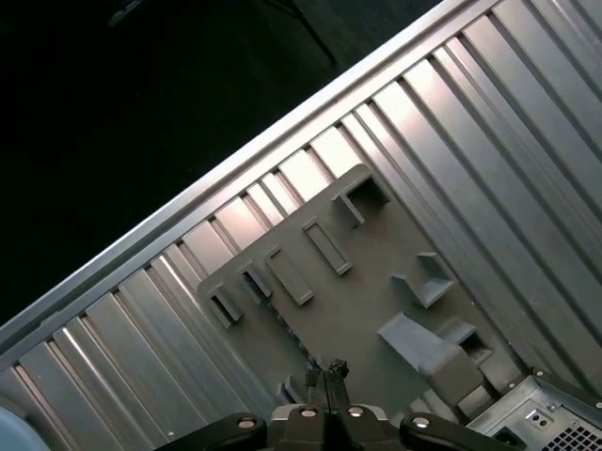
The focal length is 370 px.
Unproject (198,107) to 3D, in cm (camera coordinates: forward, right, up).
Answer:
(120.3, -32.9, 39.8)

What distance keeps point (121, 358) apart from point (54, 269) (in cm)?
102.1

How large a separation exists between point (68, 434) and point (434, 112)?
0.483 meters

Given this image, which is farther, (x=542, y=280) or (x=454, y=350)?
(x=542, y=280)

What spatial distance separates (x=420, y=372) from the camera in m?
0.233

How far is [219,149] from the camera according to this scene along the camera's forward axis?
3.913 feet

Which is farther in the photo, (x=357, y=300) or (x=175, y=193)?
(x=175, y=193)

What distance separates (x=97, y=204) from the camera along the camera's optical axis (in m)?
1.188

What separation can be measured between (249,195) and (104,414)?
0.256 meters

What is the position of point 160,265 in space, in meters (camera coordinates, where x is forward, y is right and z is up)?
(0.368, -0.137, -0.035)

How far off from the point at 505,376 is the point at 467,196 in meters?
0.184

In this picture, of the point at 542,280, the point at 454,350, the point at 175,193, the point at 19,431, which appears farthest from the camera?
the point at 175,193

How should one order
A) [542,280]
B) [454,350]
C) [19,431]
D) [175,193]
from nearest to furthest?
[454,350], [19,431], [542,280], [175,193]

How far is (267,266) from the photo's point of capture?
36.1 cm

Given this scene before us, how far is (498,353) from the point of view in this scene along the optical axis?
0.370 m

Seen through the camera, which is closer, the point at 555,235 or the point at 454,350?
the point at 454,350

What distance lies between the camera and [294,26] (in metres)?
1.219

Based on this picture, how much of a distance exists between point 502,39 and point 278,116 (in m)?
0.878

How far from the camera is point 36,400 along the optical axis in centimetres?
35.8

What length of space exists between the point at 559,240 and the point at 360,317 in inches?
8.58

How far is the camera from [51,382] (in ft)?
1.180

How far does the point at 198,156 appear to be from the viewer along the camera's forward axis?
1.193m

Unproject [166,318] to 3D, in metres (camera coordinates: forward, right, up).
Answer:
(0.365, -0.130, -0.087)
